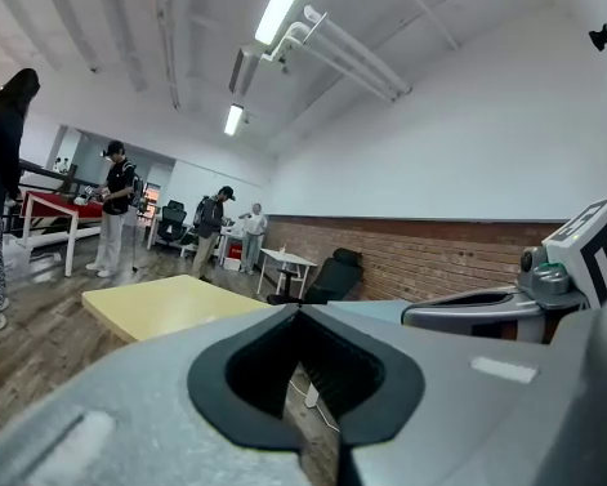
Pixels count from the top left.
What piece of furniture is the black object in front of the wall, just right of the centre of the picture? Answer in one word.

Chair

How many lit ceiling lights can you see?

There are two lit ceiling lights.

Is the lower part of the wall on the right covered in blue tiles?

No, it's reddish-brown brick.

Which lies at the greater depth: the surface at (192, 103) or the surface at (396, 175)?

The surface at (192, 103).

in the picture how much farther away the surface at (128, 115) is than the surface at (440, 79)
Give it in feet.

6.1 ft.

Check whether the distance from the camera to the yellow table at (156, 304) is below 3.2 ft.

Yes.

